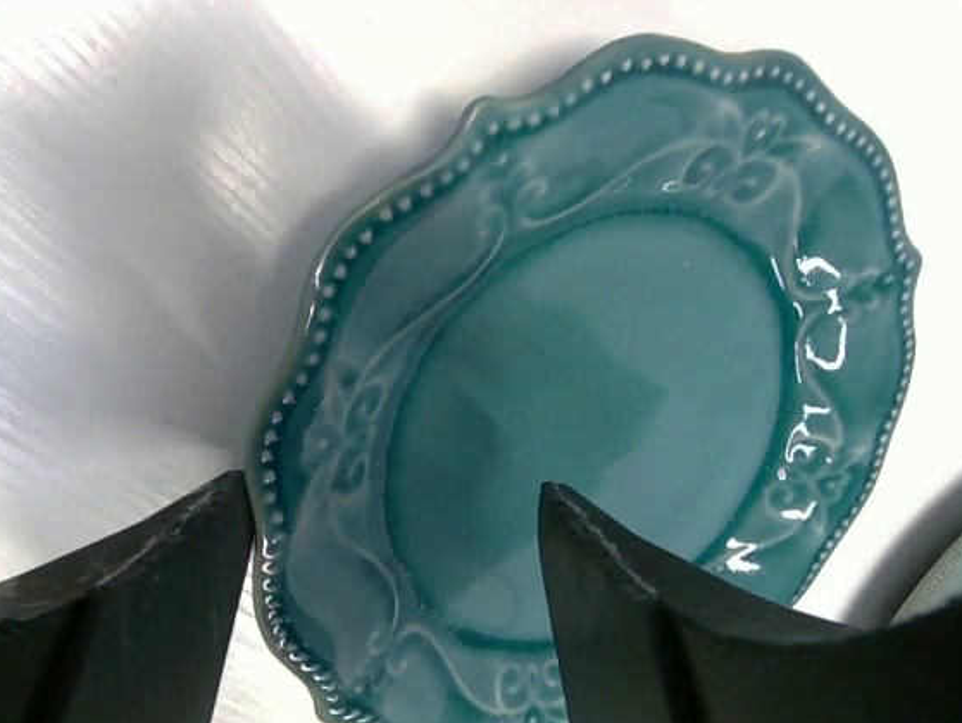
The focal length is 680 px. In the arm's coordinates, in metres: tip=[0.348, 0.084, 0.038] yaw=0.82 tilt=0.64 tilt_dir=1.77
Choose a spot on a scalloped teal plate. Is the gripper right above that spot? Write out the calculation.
Scalloped teal plate: pixel (633, 297)
Going straight down, the gripper lands at: (376, 472)
Gap right in the image ≈ 0.073 m
Gap up in the image ≈ 0.035 m
Image right, in the arm's axes = (cos(yaw), sin(yaw)) = (cos(0.82), sin(0.82)) = (0.682, 0.731)
Image up, in the arm's axes = (-sin(yaw), cos(yaw)) = (-0.731, 0.682)
Move = gap right × image right + gap up × image up = 0.073 × (0.682, 0.731) + 0.035 × (-0.731, 0.682) = (0.024, 0.077) m
Target = tip + move = (0.348, 0.084) + (0.024, 0.077) = (0.372, 0.161) m
Distance to move = √(0.024² + 0.077²) = 0.081 m
Lined up (within 0.02 m)? 0.081 ≥ 0.02, so no
